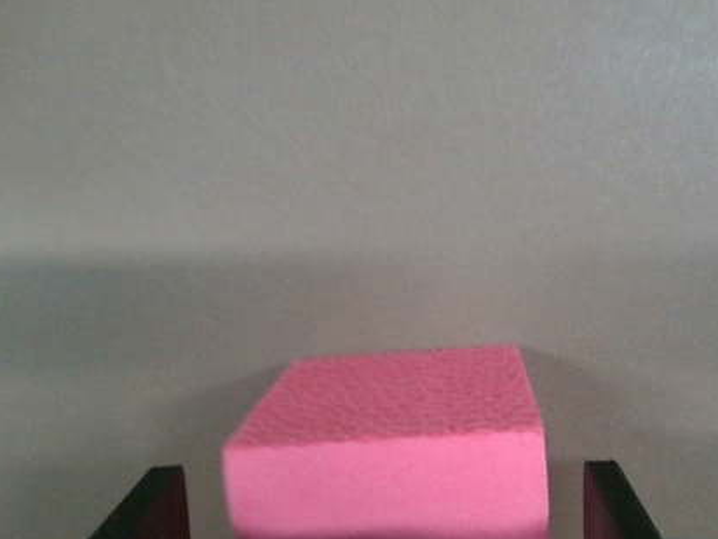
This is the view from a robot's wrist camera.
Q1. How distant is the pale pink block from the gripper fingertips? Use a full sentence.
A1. The pale pink block sits 4.3 cm from the gripper's fingertips.

